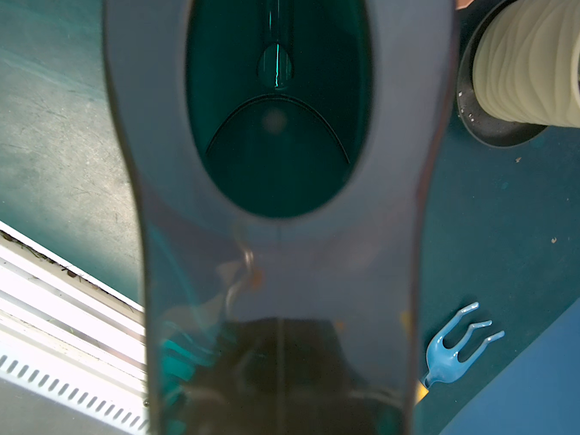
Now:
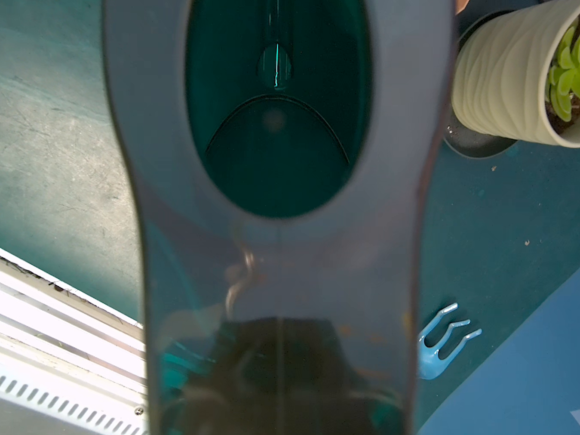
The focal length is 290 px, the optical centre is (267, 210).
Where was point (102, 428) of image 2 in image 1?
[110, 419]
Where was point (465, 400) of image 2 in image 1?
[486, 408]
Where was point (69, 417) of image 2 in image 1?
[79, 405]
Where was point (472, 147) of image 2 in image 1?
[495, 136]
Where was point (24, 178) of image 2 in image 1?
[40, 160]
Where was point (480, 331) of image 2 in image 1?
[502, 334]
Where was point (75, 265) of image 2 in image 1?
[87, 250]
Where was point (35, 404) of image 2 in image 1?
[45, 390]
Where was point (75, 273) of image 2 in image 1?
[88, 258]
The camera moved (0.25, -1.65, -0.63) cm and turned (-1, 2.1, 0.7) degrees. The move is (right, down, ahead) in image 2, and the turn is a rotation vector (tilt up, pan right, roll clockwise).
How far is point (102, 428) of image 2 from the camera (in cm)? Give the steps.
Match in image 1: (110, 419)
Lens distortion: small, but non-square pixels can throw off triangulation
Estimated depth ≈ 35.2 cm
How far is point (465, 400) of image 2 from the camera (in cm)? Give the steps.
Match in image 1: (486, 408)
Lens distortion: small, but non-square pixels can throw off triangulation
Estimated depth ≈ 48.6 cm
